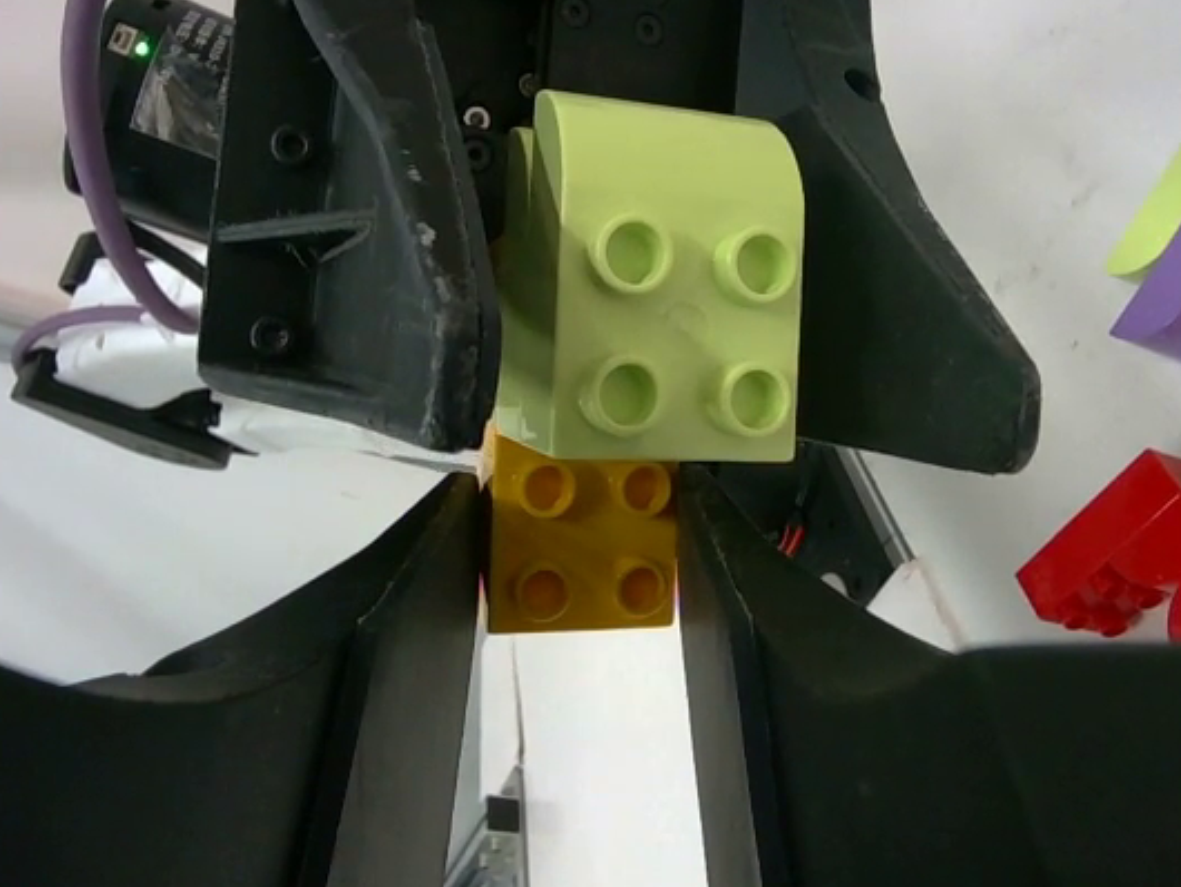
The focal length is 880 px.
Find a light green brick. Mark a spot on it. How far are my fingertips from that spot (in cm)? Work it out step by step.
Where the fingertips would meet: at (581, 486), depth ≈ 14.9 cm
Light green brick: at (649, 248), depth ≈ 10.9 cm
Forward = object depth - fingertip depth = 10.9 - 14.9 = -4.0 cm
Right of the fingertips ≈ 1.0 cm
Down from the fingertips ≈ -3.4 cm
Straight-line distance = √(forward² + right² + down²) = √((-4.0)² + 1.0² + (-3.4)²) = 5.3 cm
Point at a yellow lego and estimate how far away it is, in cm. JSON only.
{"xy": [580, 531], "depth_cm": 12.9}
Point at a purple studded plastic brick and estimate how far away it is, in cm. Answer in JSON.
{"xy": [1159, 319], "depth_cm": 27.2}
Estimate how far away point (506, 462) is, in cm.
12.7
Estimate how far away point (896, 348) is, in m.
0.117
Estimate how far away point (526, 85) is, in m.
0.164
